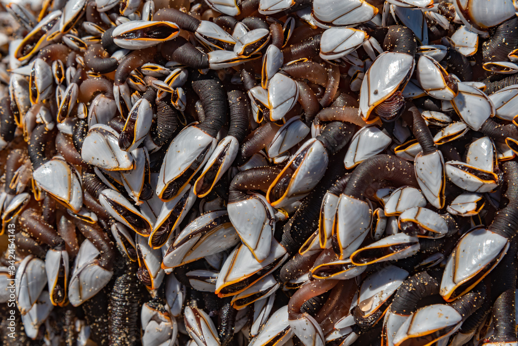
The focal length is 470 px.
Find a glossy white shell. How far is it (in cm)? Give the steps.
Pixel: (472, 257)
Edge pixels: (440, 289), (497, 234)
Apparent span = sqrt((497 - 440)^2 + (289 - 234)^2) = 79 px
Physical span: about 3.2 cm
Distance = focal length * physical span / apparent span = 470 * 3.2 / 79 = 19.0 cm
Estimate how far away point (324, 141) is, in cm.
19.5
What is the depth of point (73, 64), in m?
0.24
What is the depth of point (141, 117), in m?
0.20
